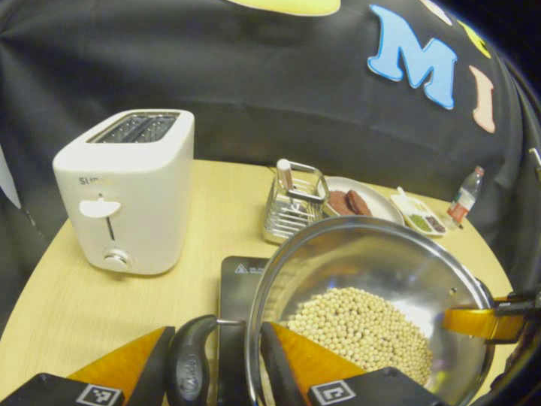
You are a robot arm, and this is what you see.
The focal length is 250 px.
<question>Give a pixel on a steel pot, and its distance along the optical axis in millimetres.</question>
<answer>(368, 304), 227mm</answer>
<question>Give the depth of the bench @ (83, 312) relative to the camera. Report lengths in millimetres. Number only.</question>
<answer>186</answer>
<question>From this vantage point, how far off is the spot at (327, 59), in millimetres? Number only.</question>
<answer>460</answer>
